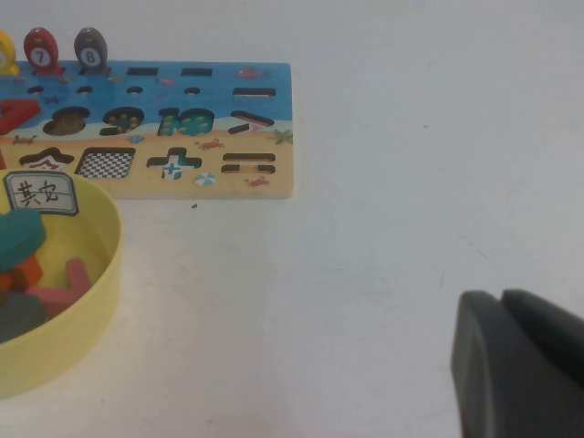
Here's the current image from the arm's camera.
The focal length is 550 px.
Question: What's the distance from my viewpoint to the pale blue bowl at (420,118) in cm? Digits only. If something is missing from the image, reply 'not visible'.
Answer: not visible

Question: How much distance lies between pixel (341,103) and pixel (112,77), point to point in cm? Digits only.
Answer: 19.6

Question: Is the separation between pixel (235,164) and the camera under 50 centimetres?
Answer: yes

